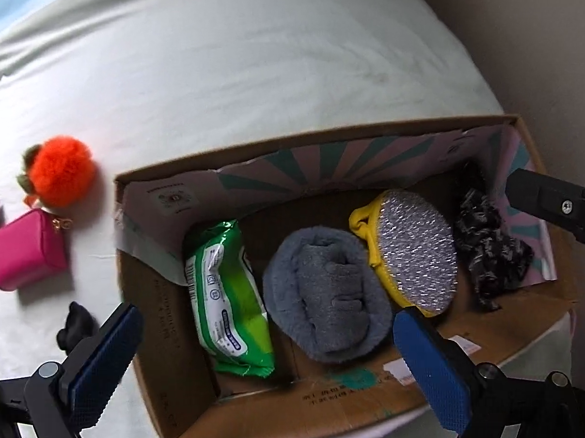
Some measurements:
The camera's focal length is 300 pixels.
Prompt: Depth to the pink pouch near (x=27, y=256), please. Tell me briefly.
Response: The depth of the pink pouch near (x=27, y=256) is 21.2 centimetres.

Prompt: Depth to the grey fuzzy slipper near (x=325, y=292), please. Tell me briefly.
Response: The depth of the grey fuzzy slipper near (x=325, y=292) is 17.2 centimetres.

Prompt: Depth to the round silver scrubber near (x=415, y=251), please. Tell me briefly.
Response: The depth of the round silver scrubber near (x=415, y=251) is 19.2 centimetres.

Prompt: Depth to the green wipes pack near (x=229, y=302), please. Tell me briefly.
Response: The depth of the green wipes pack near (x=229, y=302) is 18.3 centimetres.

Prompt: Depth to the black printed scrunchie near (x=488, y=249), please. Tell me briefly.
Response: The depth of the black printed scrunchie near (x=488, y=249) is 19.4 centimetres.

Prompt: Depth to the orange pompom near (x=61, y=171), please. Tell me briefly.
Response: The depth of the orange pompom near (x=61, y=171) is 21.7 centimetres.

